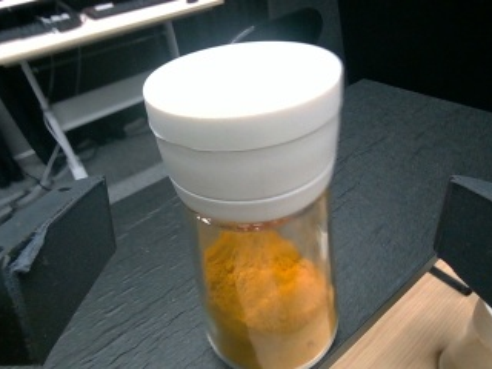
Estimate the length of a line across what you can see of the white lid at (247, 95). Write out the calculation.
Physical size ≈ 5.8 cm
Opposite edges: (148, 108), (342, 84)
Size in the image = sqrt((342 - 148)^2 + (108 - 84)^2) = 195 px
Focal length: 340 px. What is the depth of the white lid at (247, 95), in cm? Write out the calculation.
Distance = focal length * physical size / size in the image = 340 * 5.8 / 195 = 10.1 cm
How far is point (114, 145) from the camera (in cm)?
193.3
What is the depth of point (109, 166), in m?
1.76
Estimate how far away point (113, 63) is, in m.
1.75
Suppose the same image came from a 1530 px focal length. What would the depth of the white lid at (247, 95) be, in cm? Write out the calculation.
Distance = focal length * physical size / size in the image = 1530 * 5.8 / 195 = 45.5 cm
